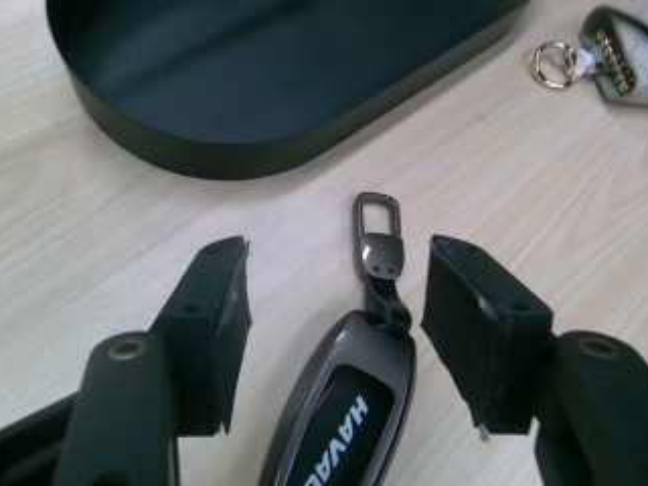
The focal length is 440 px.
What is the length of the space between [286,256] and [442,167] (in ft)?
0.31

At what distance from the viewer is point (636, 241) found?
0.767 ft

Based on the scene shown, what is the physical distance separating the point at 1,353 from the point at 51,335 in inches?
0.70

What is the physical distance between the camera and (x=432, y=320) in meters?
0.10

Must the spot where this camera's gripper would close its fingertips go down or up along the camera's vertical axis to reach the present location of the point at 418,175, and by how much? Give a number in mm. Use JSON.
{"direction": "up", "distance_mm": 41}

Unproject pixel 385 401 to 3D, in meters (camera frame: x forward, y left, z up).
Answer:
(0.158, -0.022, -0.057)

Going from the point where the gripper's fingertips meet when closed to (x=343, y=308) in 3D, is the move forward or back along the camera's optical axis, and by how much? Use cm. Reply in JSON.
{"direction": "forward", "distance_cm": 7.3}

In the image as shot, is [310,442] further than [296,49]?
No

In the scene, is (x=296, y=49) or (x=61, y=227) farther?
(x=296, y=49)

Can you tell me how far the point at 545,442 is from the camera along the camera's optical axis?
72mm

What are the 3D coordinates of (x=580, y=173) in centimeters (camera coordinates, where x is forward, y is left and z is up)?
(24.4, -13.7, 3.8)

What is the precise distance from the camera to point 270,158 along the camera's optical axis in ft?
0.62

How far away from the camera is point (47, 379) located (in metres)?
0.15

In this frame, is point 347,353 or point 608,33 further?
point 608,33

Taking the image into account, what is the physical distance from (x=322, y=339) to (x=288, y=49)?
15.6 centimetres

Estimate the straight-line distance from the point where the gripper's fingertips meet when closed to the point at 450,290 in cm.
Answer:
3.2

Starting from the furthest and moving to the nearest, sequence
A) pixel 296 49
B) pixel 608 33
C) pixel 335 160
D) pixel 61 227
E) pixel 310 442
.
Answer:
pixel 608 33, pixel 296 49, pixel 335 160, pixel 61 227, pixel 310 442

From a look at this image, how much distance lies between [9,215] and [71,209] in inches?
0.94

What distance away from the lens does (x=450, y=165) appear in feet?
0.75

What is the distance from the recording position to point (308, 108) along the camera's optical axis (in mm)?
222

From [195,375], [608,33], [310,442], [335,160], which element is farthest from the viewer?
[608,33]

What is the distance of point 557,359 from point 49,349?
164 millimetres

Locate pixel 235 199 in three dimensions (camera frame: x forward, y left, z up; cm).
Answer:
(19.5, 4.0, 1.9)

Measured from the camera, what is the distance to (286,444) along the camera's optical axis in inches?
5.72

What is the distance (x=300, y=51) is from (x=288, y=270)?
0.12 m

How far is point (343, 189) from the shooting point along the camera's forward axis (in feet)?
0.69

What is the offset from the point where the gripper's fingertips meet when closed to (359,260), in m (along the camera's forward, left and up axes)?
(0.077, -0.013, 0.000)
